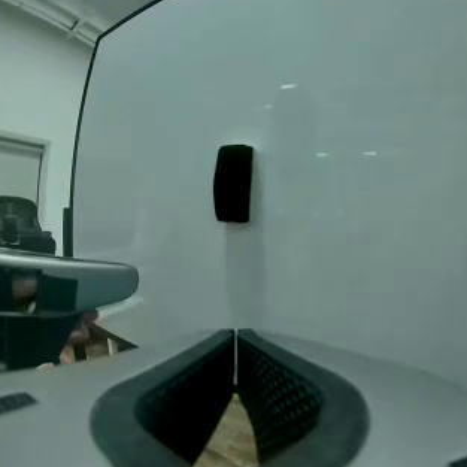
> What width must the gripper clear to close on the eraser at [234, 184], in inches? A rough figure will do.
2 in
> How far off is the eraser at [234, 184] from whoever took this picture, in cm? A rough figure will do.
31 cm
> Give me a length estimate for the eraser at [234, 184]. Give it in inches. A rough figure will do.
4 in
